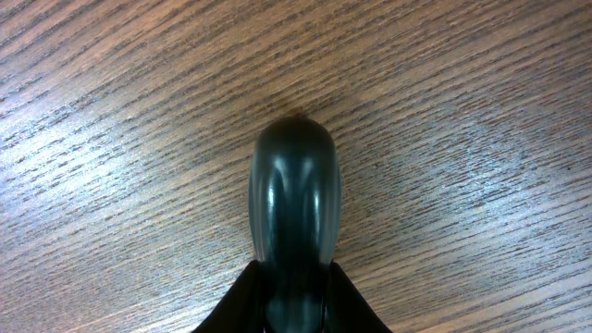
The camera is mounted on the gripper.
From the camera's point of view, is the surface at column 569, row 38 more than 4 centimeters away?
yes
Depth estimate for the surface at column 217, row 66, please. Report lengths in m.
0.08
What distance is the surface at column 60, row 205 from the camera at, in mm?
92
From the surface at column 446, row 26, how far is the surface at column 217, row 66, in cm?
6
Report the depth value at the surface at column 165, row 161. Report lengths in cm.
9
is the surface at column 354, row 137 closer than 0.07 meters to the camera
no
